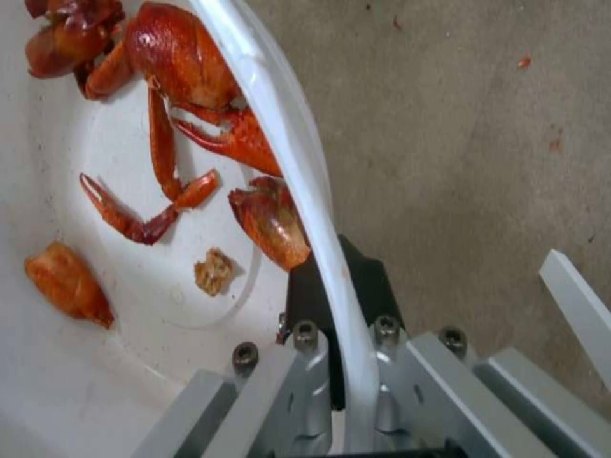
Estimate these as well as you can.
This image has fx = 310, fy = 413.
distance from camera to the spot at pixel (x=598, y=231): 25.5 inches
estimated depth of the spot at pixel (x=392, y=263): 31.3 inches
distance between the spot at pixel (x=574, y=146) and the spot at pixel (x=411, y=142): 12.4 inches
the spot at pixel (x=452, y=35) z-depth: 25.2 inches
